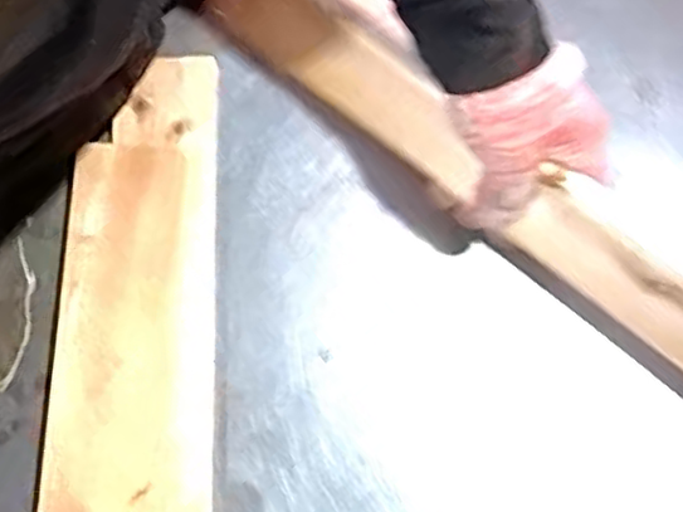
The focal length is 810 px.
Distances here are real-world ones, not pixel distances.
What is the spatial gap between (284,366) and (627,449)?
0.638 ft

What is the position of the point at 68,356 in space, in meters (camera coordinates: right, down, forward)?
(-0.143, 0.052, 0.427)

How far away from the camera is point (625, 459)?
0.45 metres

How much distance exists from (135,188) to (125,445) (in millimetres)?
139

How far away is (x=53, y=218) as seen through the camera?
476mm

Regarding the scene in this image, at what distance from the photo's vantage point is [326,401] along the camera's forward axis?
0.46 m

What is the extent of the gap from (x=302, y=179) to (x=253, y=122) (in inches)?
1.87

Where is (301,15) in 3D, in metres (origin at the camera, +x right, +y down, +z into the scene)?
(-0.022, -0.131, 0.430)

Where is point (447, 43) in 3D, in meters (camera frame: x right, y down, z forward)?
(0.050, -0.101, 0.375)

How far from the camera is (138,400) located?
0.43 metres

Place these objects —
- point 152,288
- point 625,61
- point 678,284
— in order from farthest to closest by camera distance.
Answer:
point 625,61, point 152,288, point 678,284

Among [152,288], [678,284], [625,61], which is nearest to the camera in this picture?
[678,284]

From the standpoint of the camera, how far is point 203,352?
0.45 m

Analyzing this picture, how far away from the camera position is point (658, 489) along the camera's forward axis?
448 millimetres

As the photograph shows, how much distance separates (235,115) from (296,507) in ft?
0.75

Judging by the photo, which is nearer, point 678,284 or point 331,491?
point 678,284

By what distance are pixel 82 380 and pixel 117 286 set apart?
0.05 meters

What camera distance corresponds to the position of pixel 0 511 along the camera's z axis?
1.432ft

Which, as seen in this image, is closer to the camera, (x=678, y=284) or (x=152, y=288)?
(x=678, y=284)

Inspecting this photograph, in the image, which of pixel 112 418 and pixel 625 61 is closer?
pixel 112 418

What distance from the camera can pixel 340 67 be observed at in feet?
1.43

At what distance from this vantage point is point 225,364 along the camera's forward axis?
1.499 ft
